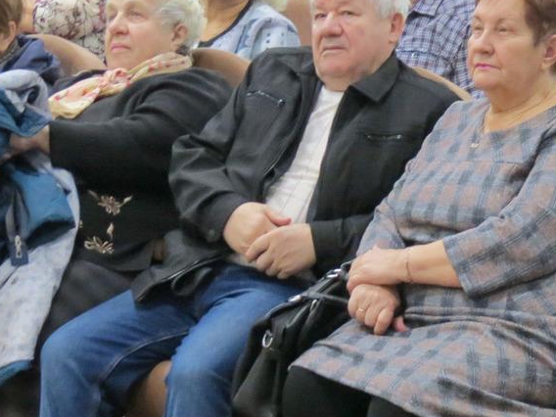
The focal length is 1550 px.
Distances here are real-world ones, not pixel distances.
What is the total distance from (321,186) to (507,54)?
43 centimetres

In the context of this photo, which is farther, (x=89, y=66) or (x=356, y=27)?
(x=89, y=66)

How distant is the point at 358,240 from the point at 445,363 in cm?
43

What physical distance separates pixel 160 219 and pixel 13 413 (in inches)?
18.1

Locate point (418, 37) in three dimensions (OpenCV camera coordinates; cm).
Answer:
(32, -39, 353)

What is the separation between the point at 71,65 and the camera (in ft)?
11.3

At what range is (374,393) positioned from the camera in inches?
90.2

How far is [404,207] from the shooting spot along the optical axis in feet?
8.35

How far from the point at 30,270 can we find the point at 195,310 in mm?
315

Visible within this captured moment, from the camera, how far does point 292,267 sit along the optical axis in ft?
8.75

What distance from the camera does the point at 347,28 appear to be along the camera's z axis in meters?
2.78

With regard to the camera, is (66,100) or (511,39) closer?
(511,39)

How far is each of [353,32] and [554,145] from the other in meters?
0.52

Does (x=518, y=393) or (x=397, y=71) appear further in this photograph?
(x=397, y=71)

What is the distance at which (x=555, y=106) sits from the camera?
248 centimetres

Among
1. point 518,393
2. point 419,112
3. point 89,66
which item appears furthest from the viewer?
point 89,66

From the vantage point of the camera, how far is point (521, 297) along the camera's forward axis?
93.7 inches

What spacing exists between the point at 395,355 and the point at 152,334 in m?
0.54

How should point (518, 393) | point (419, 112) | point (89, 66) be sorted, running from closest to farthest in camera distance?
1. point (518, 393)
2. point (419, 112)
3. point (89, 66)

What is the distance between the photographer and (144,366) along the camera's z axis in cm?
270

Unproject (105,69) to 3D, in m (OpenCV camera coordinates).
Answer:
(-0.37, -0.30, 3.30)

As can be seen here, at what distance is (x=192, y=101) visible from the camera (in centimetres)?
301

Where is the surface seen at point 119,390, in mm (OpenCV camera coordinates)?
(-273, 314, 2677)
